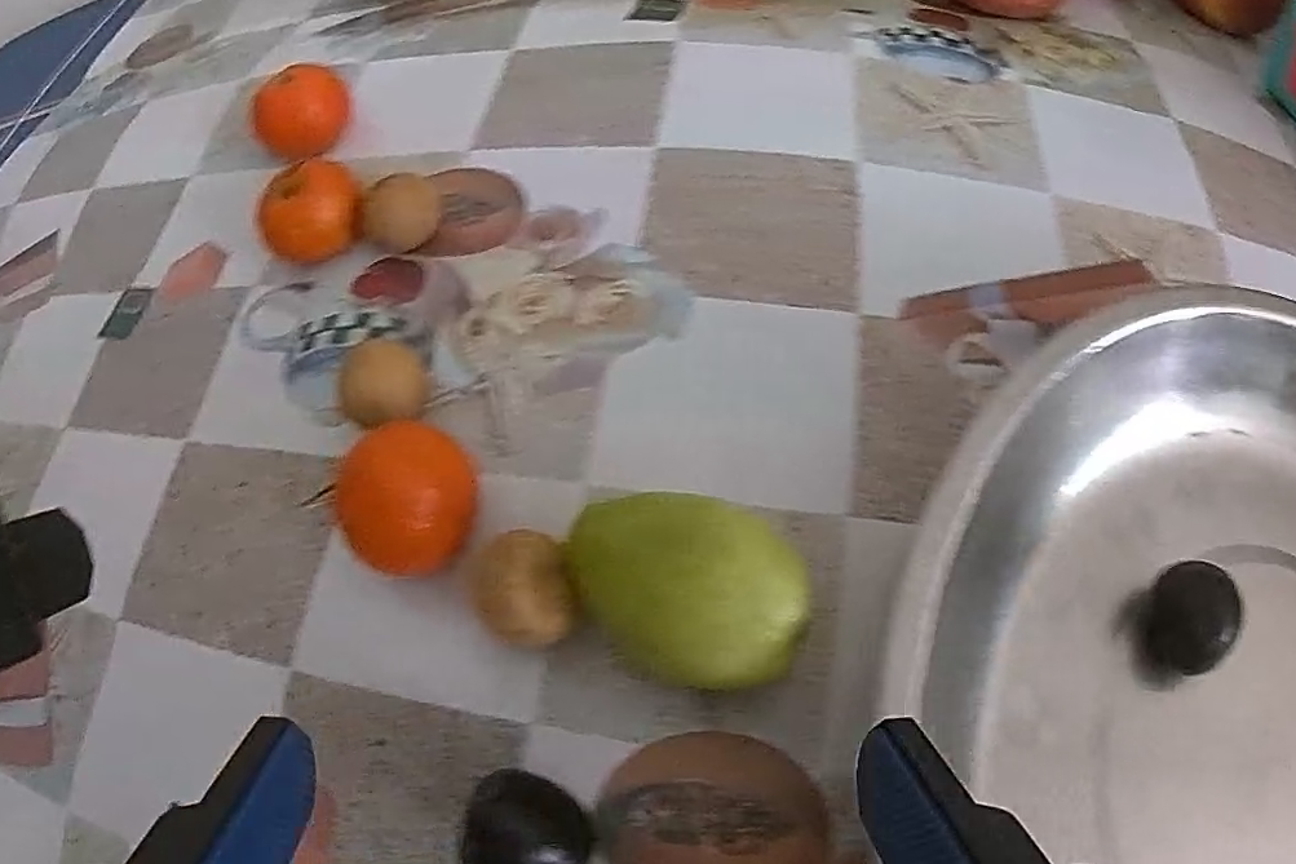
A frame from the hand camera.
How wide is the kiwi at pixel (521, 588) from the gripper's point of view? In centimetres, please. Around 2.3 centimetres
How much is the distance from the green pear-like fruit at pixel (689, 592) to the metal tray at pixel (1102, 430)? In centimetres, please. Around 11.7 centimetres
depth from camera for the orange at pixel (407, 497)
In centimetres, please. Around 17.3 centimetres
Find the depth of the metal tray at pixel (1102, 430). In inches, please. Around 6.6 inches
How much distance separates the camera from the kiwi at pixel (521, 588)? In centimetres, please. Around 17.0 centimetres
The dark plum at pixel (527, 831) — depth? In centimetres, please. Around 14.8 centimetres
